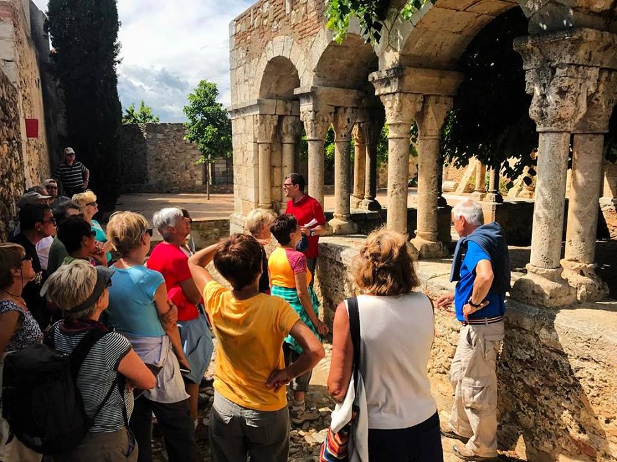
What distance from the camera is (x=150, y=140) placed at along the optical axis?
975 inches

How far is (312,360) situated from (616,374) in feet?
6.34

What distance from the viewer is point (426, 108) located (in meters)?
5.32

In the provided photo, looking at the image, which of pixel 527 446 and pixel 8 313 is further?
pixel 527 446

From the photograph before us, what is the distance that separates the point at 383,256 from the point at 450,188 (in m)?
20.5

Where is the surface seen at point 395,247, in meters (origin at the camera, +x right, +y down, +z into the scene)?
(0.36, 0.07, 2.09)

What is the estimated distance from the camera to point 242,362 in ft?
7.64

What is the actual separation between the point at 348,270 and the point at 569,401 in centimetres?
266

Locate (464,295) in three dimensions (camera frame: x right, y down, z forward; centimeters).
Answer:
(106, 44, 341)

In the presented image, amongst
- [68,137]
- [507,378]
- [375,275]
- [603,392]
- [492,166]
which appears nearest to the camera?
[375,275]

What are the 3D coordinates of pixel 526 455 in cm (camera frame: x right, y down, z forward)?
(155, 159, 356)

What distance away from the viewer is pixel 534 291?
11.6 feet

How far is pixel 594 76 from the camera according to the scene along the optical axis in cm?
336

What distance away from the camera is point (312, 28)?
648 cm

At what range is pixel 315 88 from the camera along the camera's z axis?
6629mm

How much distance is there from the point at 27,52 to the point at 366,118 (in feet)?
22.3

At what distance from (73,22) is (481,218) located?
15.3 metres

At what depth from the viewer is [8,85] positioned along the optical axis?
6.01m

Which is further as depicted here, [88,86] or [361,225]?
[88,86]

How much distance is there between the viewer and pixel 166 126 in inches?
986

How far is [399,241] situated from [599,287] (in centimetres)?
241

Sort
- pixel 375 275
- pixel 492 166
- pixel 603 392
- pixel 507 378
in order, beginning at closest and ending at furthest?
pixel 375 275
pixel 603 392
pixel 507 378
pixel 492 166

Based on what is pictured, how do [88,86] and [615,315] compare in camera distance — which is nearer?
[615,315]
